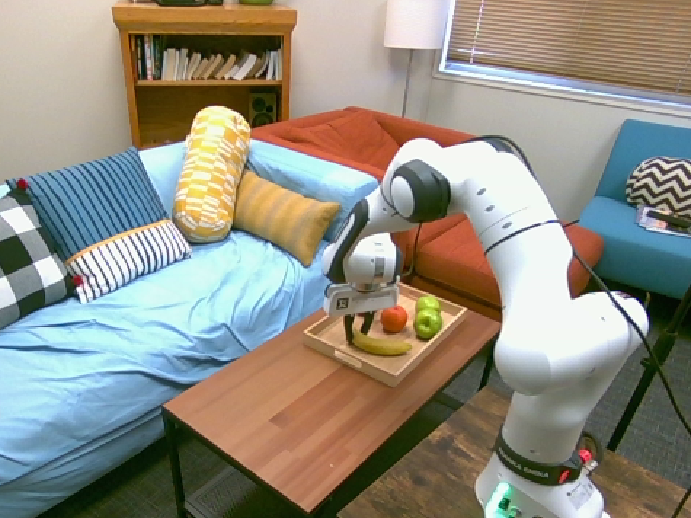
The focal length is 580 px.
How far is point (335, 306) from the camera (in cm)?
144.8
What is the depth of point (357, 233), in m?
1.182
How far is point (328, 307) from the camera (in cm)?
145.3
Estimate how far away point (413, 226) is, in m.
1.137
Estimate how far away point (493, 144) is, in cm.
93.3
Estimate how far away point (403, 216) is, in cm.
110.6
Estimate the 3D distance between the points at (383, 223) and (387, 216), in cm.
1.9
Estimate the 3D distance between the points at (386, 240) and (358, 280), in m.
0.114
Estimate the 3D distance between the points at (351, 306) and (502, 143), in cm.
60.4
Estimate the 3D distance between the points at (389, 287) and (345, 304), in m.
0.120
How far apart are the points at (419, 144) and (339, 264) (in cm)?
32.6
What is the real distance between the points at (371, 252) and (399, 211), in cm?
19.6
